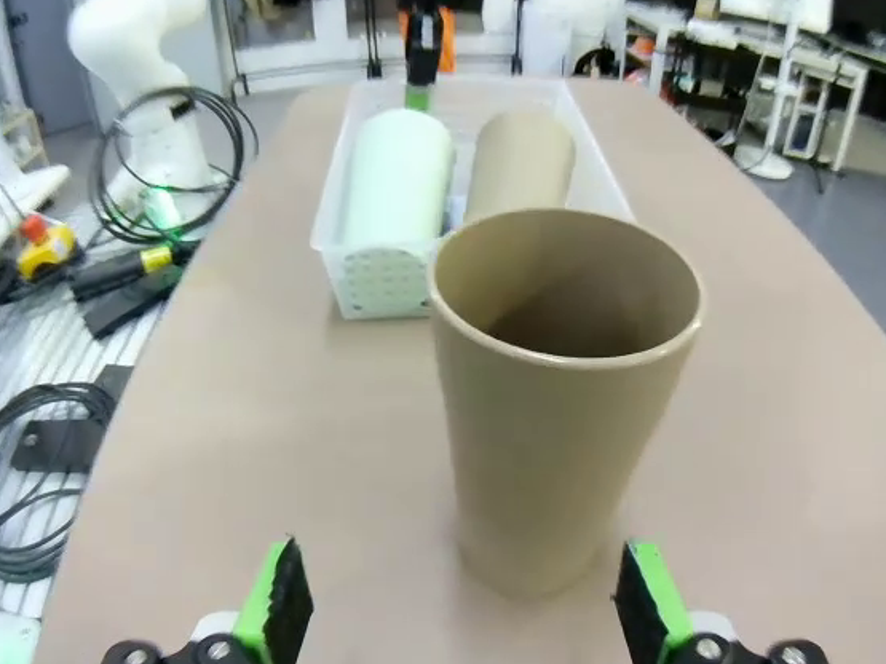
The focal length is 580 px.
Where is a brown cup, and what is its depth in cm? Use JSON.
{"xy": [567, 316], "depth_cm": 22.9}
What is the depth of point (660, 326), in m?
0.196
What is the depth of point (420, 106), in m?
0.530
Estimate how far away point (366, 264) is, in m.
0.368
